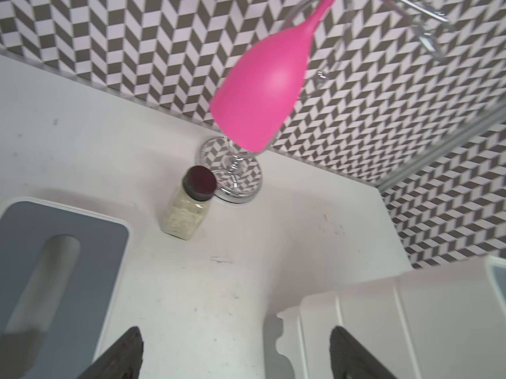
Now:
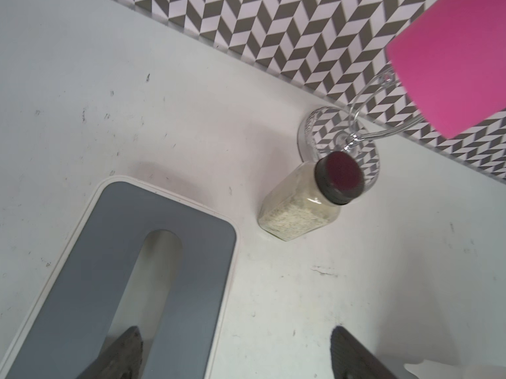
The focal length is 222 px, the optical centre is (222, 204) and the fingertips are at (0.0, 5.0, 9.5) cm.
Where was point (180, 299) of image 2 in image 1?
[76, 289]
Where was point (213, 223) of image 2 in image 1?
[108, 226]
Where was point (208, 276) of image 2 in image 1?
[104, 264]
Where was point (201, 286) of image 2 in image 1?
[96, 275]
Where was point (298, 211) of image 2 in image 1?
[179, 211]
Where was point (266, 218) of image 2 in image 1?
[164, 223]
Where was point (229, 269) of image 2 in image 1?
[122, 259]
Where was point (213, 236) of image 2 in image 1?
[108, 236]
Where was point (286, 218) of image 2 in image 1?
[175, 218]
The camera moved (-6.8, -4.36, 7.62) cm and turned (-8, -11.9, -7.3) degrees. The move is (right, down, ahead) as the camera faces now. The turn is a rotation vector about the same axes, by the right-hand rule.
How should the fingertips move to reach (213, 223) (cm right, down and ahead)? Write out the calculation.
Same point in image 1: (108, 226)
Lens distortion: small
Without the rotation = (108, 226) rotated by (8, 11.9, 7.3) degrees = (161, 184)
Disparity in x = 161 - 213 = -52 px
Pixels from centre = 161 - 222 = -61 px
Depth = (focal length * move right - pixels from centre * move ahead) / disparity = (222 * (-6.8) - (-61) * 7.62) / (-52) = (-1509.6 - (-464.82)) / (-52) = -1044.78 / (-52) = 20.1 cm
Right of the camera = (x - centre x) * depth / focal length = (213 - 222) * 20.1 / 222 = -0.8 cm
Down from the camera = (y - centre y) * depth / focal length = (223 - 204) * 20.1 / 222 = 1.7 cm
From the fingertips = (right, down, depth) - fingertips = (-0.8, 1.7, 20.1) - (0.0, 5.0, 9.5) = (-0.8, -3.3, 10.6) cm
Between the fingers? no
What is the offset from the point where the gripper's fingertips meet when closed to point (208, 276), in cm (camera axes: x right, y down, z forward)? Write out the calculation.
Same point in image 1: (104, 264)
Lens distortion: small
Without the rotation = (104, 264) rotated by (8, 11.9, 7.3) degrees = (156, 217)
Disparity in y = 217 - 276 = -59 px
Pixels from centre = 217 - 204 = 13 px
Depth = (focal length * move down - pixels from centre * move ahead) / disparity = (222 * (-4.36) - 13 * 7.62) / (-59) = (-967.92 - 99.06) / (-59) = -1066.98 / (-59) = 18.1 cm
Right of the camera ~ -1.1 cm
Down from the camera ~ 5.5 cm
From the fingertips = (right, down, depth) - fingertips = (-1.1, 5.5, 18.1) - (0.0, 5.0, 9.5) = (-1.1, 0.5, 8.6) cm
Between the fingers? no
